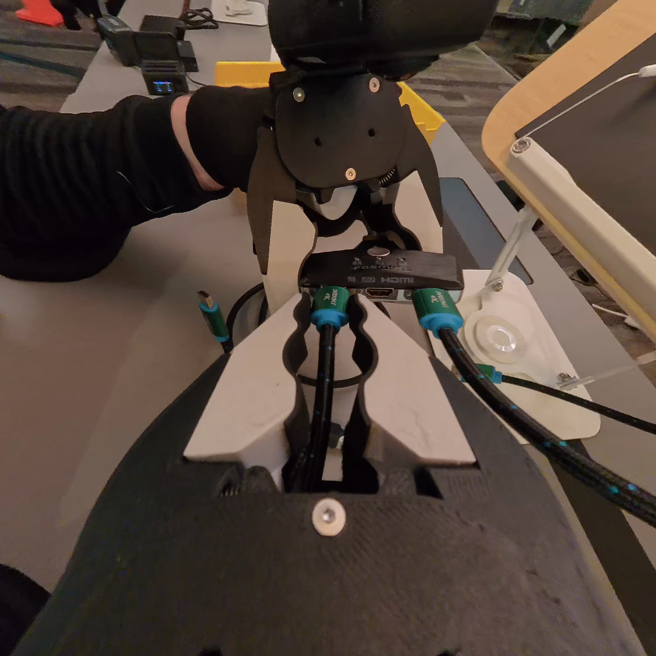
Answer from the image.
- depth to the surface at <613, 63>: 206 mm
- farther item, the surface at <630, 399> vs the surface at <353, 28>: the surface at <630, 399>
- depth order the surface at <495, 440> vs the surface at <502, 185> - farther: the surface at <502, 185>
